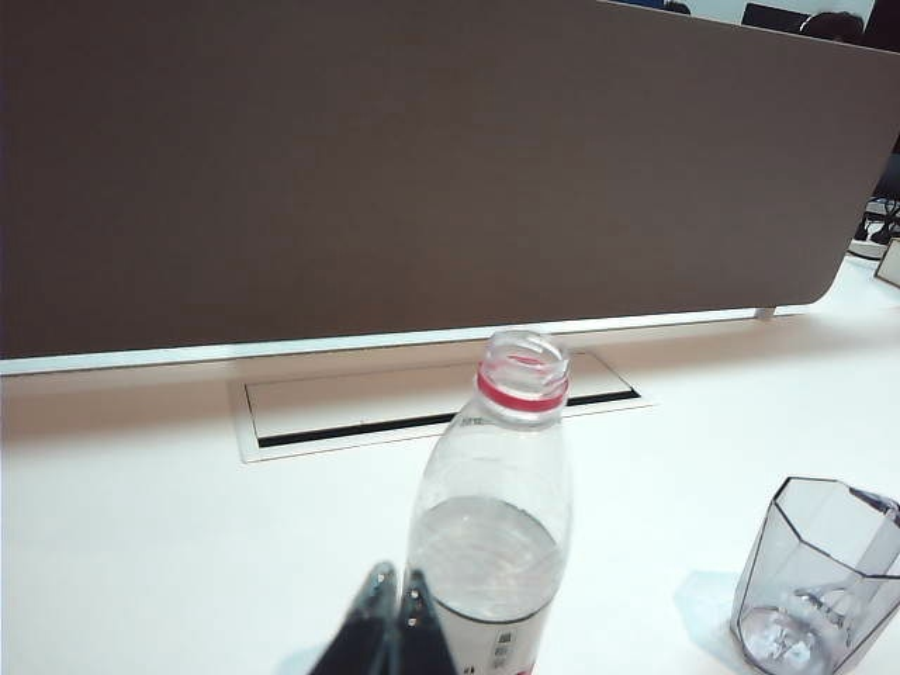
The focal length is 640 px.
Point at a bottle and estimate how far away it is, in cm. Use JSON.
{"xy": [492, 512], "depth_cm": 22.5}
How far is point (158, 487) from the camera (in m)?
0.448
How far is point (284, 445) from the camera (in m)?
0.506
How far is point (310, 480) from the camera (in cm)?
47.5
